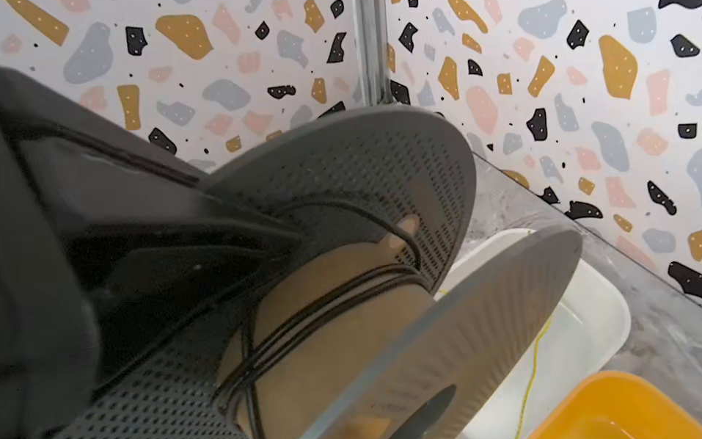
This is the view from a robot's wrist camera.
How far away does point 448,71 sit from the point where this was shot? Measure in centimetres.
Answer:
Approximately 68.7 centimetres.
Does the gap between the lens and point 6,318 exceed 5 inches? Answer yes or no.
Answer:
No.
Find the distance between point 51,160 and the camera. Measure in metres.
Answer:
Approximately 0.109 metres.
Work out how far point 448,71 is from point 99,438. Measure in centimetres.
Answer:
Approximately 61.9 centimetres.
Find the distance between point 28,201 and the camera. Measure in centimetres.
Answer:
Approximately 9.6 centimetres.
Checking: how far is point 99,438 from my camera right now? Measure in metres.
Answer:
Approximately 0.162 metres.
